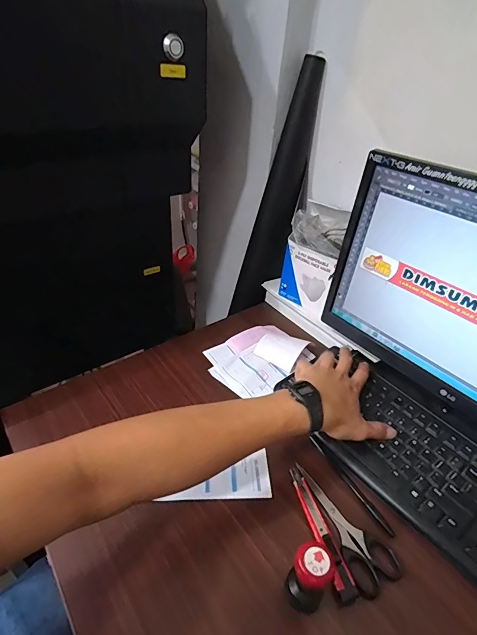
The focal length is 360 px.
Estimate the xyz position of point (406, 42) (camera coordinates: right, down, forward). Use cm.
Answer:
(22.4, -36.7, 48.3)

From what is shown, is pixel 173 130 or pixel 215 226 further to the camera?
pixel 215 226

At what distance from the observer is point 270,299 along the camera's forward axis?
791mm

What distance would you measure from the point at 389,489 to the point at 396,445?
0.061m

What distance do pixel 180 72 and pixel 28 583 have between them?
76.3 cm

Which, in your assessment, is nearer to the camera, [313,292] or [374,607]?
[374,607]

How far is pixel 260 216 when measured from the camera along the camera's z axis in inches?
29.14

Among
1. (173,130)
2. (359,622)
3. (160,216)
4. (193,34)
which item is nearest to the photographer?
(359,622)

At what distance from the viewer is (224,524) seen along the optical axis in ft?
1.367

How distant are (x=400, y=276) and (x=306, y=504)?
1.036 feet

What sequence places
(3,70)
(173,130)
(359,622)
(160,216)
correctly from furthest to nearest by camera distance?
(160,216) > (173,130) > (3,70) > (359,622)

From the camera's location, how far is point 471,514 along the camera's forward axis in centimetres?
41.9

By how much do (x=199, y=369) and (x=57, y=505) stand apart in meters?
0.361

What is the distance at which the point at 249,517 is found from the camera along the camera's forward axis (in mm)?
425

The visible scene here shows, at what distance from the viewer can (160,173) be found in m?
0.679

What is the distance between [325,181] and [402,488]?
0.508 m

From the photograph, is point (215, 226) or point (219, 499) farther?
point (215, 226)

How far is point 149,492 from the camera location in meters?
0.327

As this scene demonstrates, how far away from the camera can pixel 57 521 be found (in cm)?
28.5

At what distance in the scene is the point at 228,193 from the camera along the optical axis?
952mm

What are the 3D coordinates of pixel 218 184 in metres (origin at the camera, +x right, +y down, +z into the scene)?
(-0.053, -0.345, 0.938)

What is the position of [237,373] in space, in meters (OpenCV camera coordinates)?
(-0.001, 0.094, 0.612)

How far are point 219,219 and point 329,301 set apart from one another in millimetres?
532
